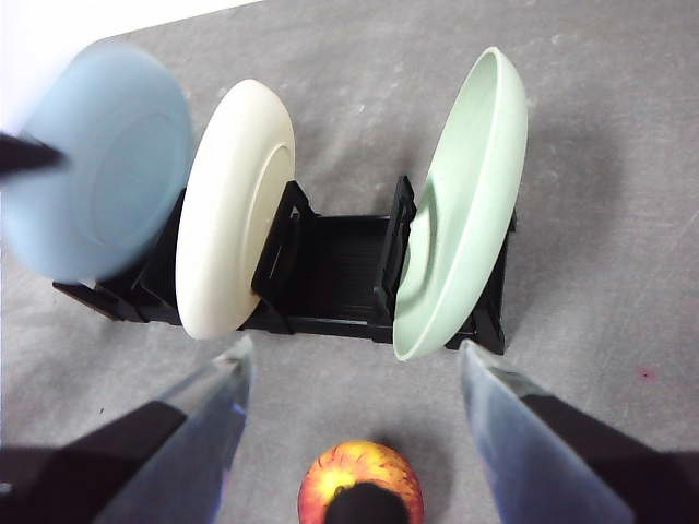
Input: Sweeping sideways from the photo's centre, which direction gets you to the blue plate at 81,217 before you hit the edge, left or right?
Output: Left
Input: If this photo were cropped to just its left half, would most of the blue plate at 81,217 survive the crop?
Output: Yes
